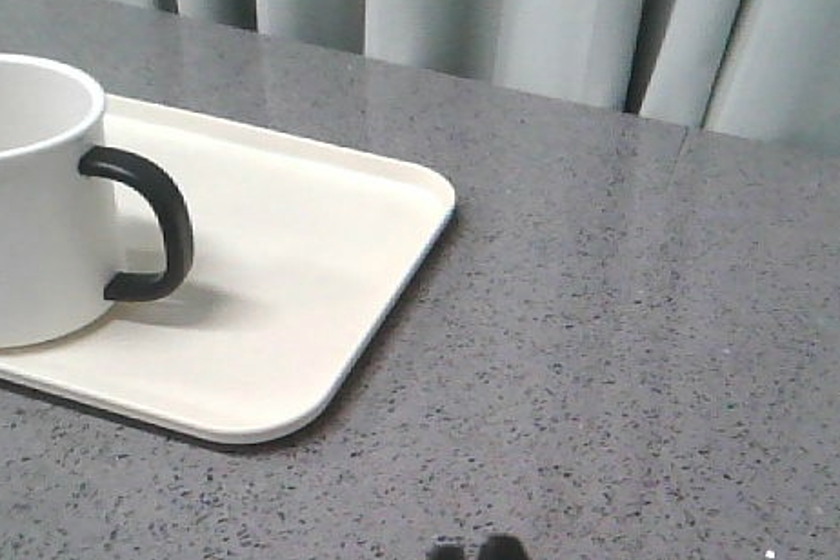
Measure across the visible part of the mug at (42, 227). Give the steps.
Physical size ≈ 11.5 cm
Endpoints: (42, 59), (42, 340)
Size in the image = 340 − 59 = 281 px
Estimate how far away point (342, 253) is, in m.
0.431
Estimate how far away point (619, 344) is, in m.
0.398
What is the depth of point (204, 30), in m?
0.635
